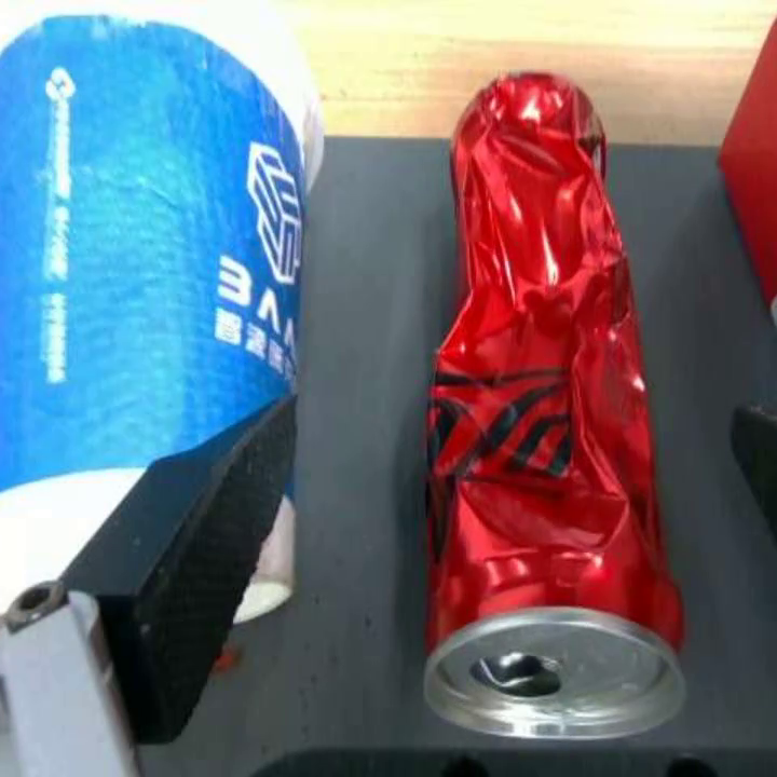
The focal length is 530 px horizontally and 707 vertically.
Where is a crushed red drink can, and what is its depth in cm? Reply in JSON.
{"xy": [554, 629], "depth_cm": 9.3}
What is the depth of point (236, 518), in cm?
9.3
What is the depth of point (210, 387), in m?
0.10
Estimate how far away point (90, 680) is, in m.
0.06
